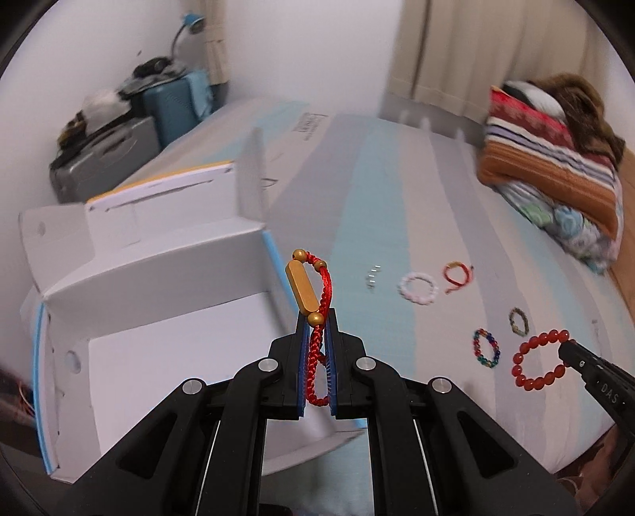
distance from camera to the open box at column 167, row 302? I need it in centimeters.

About 28.1 cm

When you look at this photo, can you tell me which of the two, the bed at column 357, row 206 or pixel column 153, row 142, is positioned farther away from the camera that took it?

Pixel column 153, row 142

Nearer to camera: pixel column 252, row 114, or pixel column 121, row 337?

Pixel column 121, row 337

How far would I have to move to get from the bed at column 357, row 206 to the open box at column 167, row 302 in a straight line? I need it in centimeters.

About 43.0 cm

